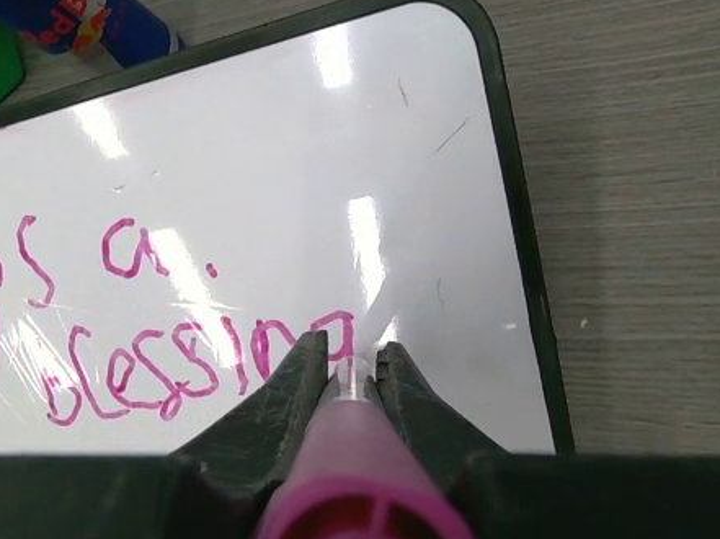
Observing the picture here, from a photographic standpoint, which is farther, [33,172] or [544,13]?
[544,13]

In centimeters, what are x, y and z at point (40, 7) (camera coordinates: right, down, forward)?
(-15.2, -12.4, 30.2)

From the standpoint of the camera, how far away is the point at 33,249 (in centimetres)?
21.4

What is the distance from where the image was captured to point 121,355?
21.9 cm

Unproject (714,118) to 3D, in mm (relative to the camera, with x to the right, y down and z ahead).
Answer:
(140, -60, 251)

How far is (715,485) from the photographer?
3.3 centimetres

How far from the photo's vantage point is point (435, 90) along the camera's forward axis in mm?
169

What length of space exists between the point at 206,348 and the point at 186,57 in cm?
9.1

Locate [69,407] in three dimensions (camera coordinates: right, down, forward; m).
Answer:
(-0.106, 0.050, 0.232)

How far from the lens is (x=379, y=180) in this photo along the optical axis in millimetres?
180

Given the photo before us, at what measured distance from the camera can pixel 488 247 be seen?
0.179 m

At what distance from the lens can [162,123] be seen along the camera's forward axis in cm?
18.9

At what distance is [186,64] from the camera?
18.3 cm

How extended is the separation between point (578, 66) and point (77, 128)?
206 millimetres

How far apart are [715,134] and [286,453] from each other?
0.237 meters

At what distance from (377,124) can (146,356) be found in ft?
0.368

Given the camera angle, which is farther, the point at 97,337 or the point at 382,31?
the point at 97,337

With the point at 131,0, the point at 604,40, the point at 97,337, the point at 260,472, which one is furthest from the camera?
the point at 131,0

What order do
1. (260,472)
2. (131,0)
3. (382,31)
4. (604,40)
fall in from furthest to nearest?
(131,0)
(604,40)
(382,31)
(260,472)

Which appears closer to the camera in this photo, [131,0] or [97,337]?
[97,337]

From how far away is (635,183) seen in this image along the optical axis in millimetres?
258

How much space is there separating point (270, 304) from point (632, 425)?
14.4cm

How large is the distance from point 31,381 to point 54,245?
0.056 meters
